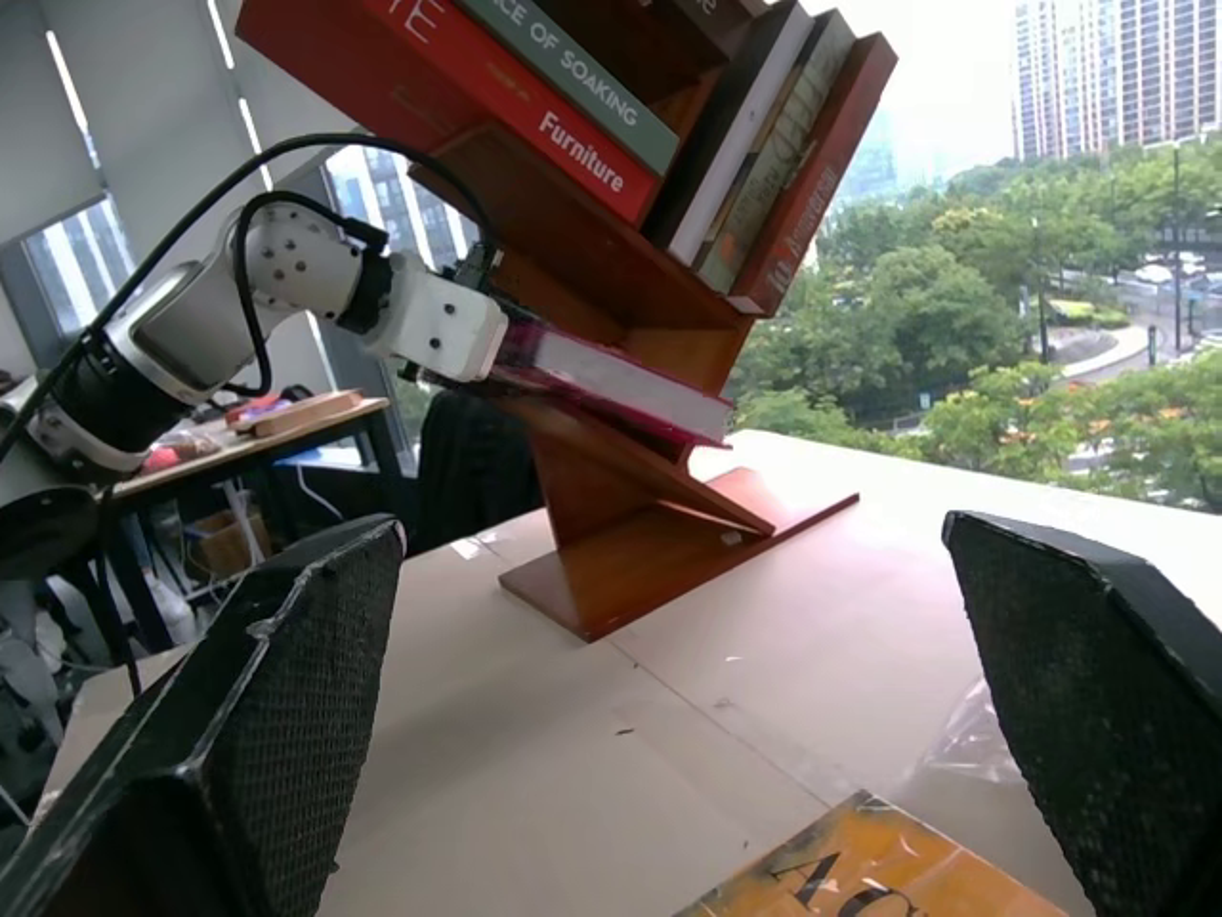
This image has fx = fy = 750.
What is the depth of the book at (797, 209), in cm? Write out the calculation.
Real size ~ 19.2 cm
Edges: (748, 312), (881, 37)
Apparent size = sqrt((881 - 748)**2 + (312 - 37)**2) = 305 px
Distance = focal length * real size / apparent size = 750 * 19.2 / 305 = 47.2 cm
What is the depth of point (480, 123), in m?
0.407
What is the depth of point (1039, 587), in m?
0.079
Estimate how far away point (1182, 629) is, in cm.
6.4
